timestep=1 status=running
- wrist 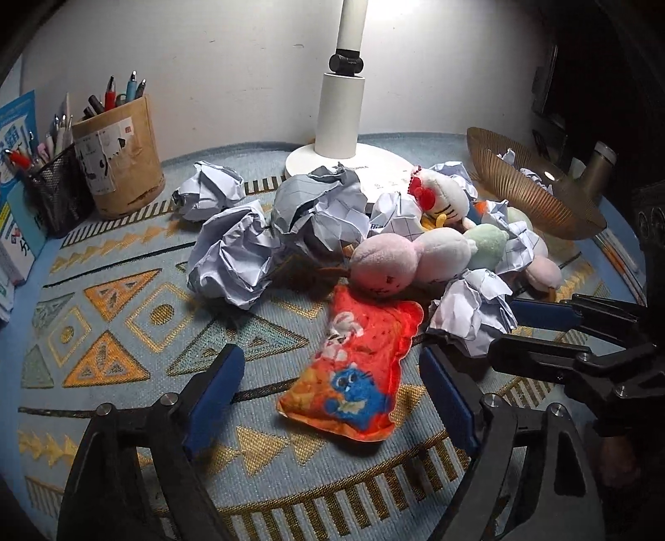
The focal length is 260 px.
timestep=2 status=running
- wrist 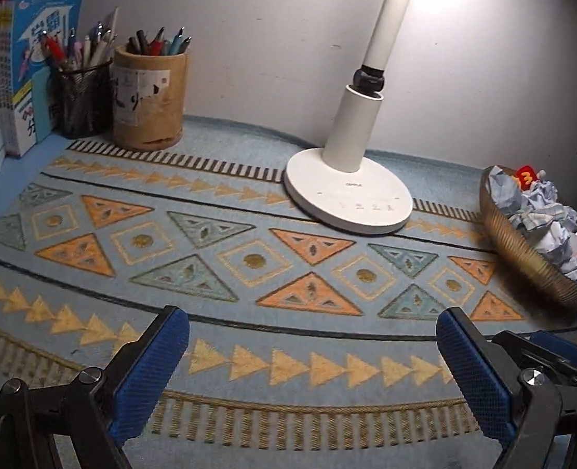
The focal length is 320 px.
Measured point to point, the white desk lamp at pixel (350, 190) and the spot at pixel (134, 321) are 0.26 m apart.
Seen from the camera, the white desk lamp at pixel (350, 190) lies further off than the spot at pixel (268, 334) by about 0.13 m.
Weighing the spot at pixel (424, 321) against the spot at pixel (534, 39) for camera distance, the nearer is the spot at pixel (424, 321).
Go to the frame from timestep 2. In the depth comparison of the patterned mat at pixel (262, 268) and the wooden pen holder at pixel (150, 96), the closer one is the patterned mat.
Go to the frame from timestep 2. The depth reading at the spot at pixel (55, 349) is 0.17 m.
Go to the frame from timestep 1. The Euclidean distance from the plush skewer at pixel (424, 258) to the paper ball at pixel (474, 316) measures 0.04 m.
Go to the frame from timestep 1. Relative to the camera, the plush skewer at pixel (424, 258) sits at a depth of 0.13 m.
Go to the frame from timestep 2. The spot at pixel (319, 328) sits 0.23 m from the camera.
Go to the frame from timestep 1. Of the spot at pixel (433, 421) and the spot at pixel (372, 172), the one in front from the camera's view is the spot at pixel (433, 421).
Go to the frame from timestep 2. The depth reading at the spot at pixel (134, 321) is 0.20 m.
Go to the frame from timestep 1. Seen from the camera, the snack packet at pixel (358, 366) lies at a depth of 0.11 m.
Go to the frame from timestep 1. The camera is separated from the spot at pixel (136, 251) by 0.18 m.
